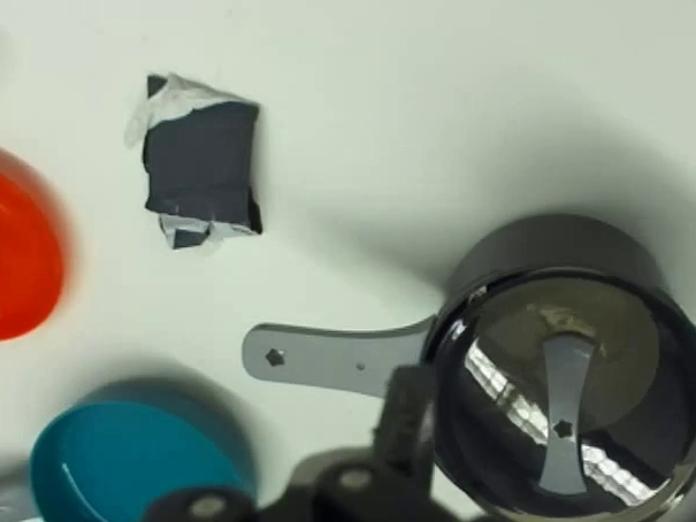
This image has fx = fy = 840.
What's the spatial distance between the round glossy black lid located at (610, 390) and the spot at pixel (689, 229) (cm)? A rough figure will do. approx 9cm
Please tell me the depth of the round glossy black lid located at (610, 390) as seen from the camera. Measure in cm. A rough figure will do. Roughly 33cm.
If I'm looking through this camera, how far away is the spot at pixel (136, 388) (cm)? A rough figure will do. Estimated at 45cm.
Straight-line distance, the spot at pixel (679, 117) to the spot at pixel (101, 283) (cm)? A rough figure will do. approx 29cm
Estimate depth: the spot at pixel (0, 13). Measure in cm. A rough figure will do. It's 40cm away.
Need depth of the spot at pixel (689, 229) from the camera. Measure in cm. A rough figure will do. 36cm from the camera.
